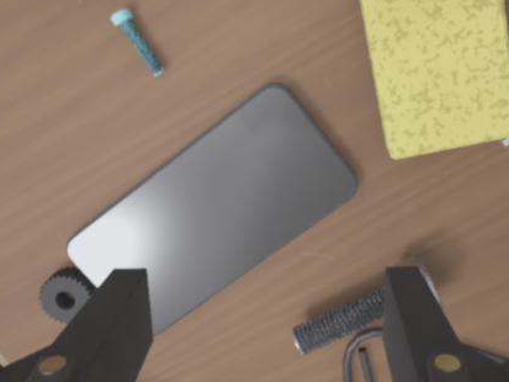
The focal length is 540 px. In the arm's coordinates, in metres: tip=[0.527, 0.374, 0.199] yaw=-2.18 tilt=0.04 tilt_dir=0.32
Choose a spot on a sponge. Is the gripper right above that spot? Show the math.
Sponge: pixel (438, 43)
Spot straight below the gripper: (292, 167)
Gap right in the picture ≈ 0.066 m
Gap up in the picture ≈ 0.062 m
Picture right, in the arm's axes = (cos(yaw), sin(yaw)) = (cos(-2.18), sin(-2.18)) = (-0.572, -0.820)
Picture up, in the arm's axes = (-sin(yaw), cos(yaw)) = (0.820, -0.572)
Move = gap right × picture right + gap up × picture up = 0.066 × (-0.572, -0.820) + 0.062 × (0.820, -0.572) = (0.013, -0.090) m
New position = tip + move = (0.527, 0.374) + (0.013, -0.090) = (0.540, 0.284) m
Length of the move = √(0.013² + (-0.090)²) = 0.091 m
Lined up (within 0.02 m)? 0.091 ≥ 0.02, so no
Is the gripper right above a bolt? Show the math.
Bolt: pixel (350, 316)
Spot straight below the gripper: (292, 167)
Gap right in the picture ≈ 0.030 m
Gap up in the picture ≈ -0.076 m
Picture right, in the arm's axes = (cos(yaw), sin(yaw)) = (cos(-2.18), sin(-2.18)) = (-0.572, -0.820)
Picture up, in the arm's axes = (-sin(yaw), cos(yaw)) = (0.820, -0.572)
Move = gap right × picture right + gap up × picture up = 0.030 × (-0.572, -0.820) + (-0.076) × (0.820, -0.572) = (-0.079, 0.019) m
New position = tip + move = (0.527, 0.374) + (-0.079, 0.019) = (0.448, 0.393) m
Length of the move = √((-0.079)² + 0.019²) = 0.081 m
Lined up (within 0.02 m)? 0.081 ≥ 0.02, so no
